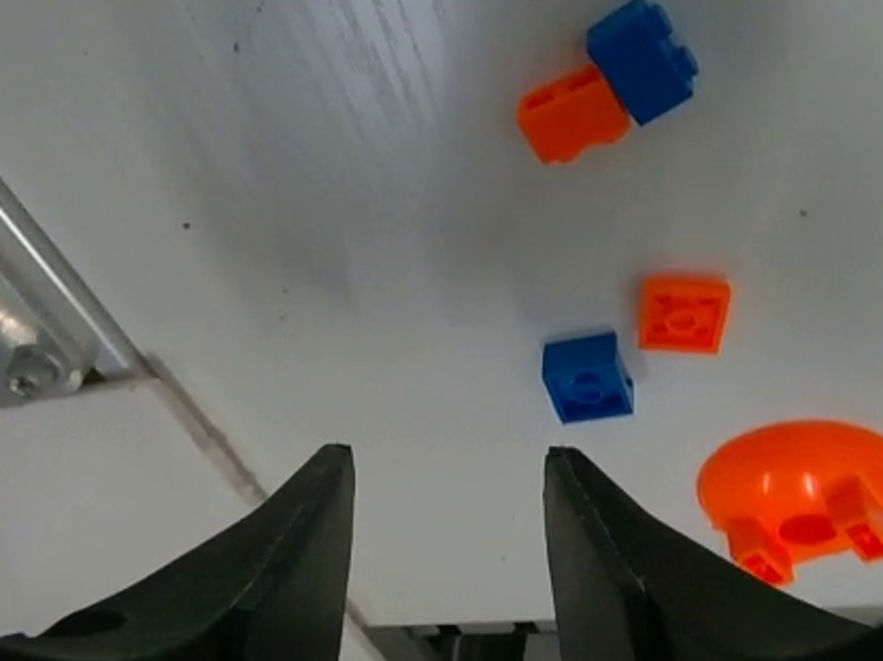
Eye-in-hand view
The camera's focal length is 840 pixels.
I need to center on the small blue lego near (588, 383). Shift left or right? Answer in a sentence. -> With the gripper as reference, the small blue lego near (588, 383) sits to the right.
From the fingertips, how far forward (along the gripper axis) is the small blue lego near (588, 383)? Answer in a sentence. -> Ignoring sideways offset, the small blue lego near (588, 383) is ahead of the fingertips along the gripper's axis by 2.5 cm.
